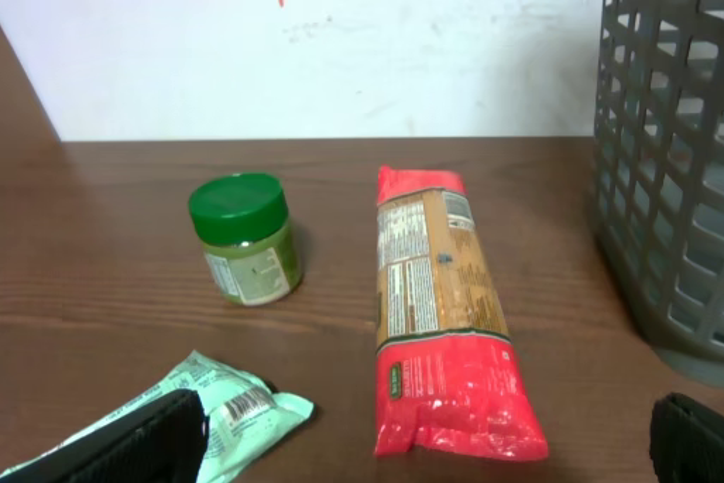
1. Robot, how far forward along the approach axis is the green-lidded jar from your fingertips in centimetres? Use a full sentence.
Projected onto the approach axis, the distance from the fingertips to the green-lidded jar comes to 23 centimetres.
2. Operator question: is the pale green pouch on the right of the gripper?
No.
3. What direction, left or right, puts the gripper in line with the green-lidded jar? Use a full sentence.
Compared with the jaws, the green-lidded jar is off to the left.
